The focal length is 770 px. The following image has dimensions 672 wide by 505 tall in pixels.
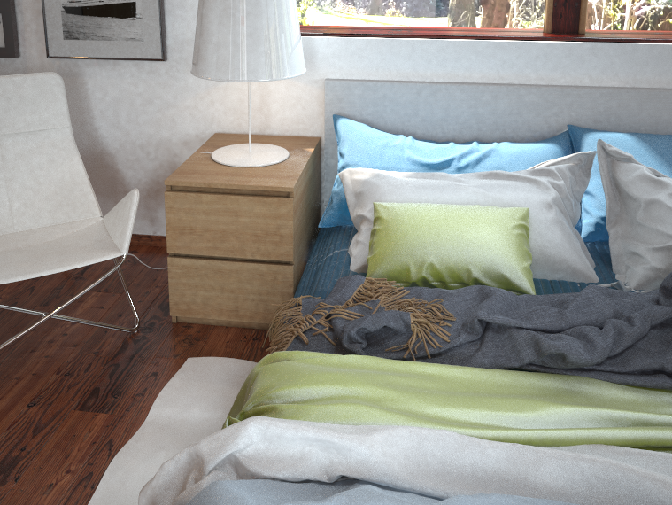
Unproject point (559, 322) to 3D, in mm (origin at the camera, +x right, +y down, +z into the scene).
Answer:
(506, 153, 1848)

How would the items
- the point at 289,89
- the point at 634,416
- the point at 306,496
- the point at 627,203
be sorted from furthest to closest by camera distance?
1. the point at 289,89
2. the point at 627,203
3. the point at 634,416
4. the point at 306,496

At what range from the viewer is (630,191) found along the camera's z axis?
2408 mm

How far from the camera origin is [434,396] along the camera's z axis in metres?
1.66

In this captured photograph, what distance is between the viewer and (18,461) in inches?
80.8

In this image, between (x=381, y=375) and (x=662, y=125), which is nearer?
(x=381, y=375)

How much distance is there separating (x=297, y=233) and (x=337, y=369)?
901 millimetres

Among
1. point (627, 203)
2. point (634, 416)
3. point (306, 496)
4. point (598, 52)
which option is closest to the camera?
point (306, 496)

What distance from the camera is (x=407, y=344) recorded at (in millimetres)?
1906

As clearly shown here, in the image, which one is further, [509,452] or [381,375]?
[381,375]

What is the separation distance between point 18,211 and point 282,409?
1.56 meters

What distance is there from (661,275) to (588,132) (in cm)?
66

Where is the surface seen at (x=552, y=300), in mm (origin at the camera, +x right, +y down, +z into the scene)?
(536, 113, 2011)

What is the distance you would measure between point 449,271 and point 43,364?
1278 millimetres

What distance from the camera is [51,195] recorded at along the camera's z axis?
2.74 metres

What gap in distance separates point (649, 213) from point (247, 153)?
4.32 feet

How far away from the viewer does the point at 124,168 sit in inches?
125

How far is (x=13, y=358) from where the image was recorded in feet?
8.14

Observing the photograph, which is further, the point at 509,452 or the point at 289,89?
the point at 289,89

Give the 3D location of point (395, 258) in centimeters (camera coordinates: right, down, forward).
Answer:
(17, 1, 225)

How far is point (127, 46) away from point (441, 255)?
1.55m

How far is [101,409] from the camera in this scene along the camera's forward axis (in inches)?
88.8

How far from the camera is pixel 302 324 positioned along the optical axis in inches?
80.0
